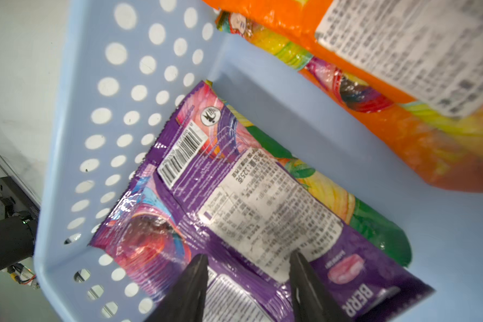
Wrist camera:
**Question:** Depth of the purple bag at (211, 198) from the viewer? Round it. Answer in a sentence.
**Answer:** It's roughly 10 cm from the lens.

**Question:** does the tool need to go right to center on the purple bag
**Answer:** no

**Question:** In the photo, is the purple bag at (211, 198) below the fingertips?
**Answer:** No.

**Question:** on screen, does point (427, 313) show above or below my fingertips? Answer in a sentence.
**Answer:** In the picture, point (427, 313) is below the fingertips.

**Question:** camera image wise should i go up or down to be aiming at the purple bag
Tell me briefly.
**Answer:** Needs to go up.

